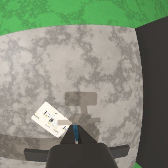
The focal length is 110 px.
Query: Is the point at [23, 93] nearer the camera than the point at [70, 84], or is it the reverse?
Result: The point at [23, 93]
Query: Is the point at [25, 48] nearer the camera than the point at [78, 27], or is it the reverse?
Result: The point at [25, 48]
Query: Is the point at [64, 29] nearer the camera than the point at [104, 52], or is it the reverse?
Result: The point at [64, 29]
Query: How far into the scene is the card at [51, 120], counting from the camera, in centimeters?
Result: 25 centimetres
